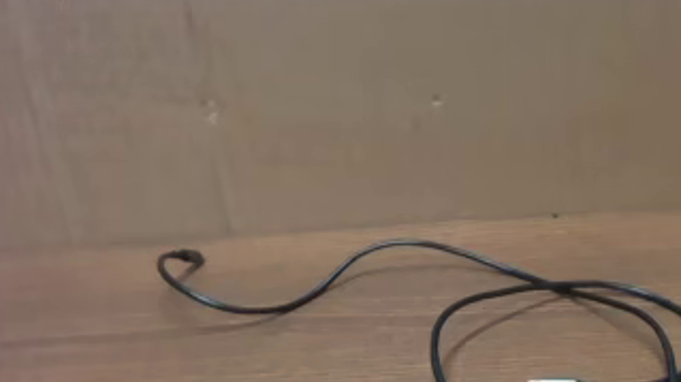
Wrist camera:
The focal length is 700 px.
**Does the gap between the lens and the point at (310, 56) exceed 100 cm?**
No.

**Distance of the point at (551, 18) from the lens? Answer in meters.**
0.563 m.

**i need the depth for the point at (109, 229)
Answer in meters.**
0.679 m.

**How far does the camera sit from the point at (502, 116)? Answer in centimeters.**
59.6 cm.

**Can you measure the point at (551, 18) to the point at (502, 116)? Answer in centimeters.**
9.1 cm.

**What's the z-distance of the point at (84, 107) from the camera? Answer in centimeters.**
64.2 cm.

